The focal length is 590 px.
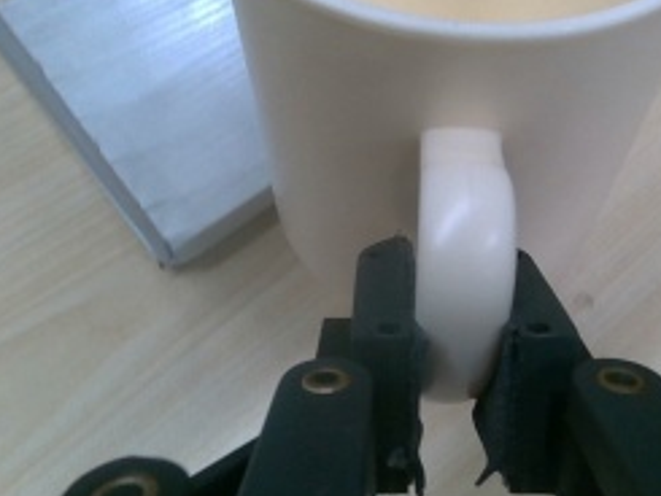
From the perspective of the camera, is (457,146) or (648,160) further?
(648,160)

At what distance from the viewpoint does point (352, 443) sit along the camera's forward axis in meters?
0.062

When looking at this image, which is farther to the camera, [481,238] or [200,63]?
[200,63]

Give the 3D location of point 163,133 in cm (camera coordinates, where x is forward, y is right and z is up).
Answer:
(21.3, -5.8, 4.0)

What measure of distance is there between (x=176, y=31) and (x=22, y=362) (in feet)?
0.443

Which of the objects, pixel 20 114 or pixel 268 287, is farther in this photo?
pixel 20 114

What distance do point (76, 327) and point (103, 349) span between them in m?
0.013

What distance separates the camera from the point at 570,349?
7.5 cm

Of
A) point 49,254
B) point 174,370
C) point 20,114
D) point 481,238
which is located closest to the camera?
point 481,238

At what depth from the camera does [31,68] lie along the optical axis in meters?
0.124

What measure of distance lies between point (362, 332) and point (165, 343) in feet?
0.416

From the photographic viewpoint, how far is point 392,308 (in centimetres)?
8.3

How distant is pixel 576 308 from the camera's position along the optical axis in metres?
0.181

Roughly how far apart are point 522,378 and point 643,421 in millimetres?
17

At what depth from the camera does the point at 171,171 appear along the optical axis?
20.4 cm

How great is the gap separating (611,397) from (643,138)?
0.178 m

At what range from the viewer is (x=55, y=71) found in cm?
23.3

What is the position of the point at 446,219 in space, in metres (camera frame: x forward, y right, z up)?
(0.076, 0.015, 0.004)

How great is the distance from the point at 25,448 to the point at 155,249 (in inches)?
2.71

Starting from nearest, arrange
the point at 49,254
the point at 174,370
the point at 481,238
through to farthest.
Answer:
the point at 481,238 → the point at 174,370 → the point at 49,254

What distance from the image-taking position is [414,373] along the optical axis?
0.256ft

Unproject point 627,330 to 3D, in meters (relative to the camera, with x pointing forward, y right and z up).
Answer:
(0.177, 0.094, -0.026)

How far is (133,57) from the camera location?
0.233 metres
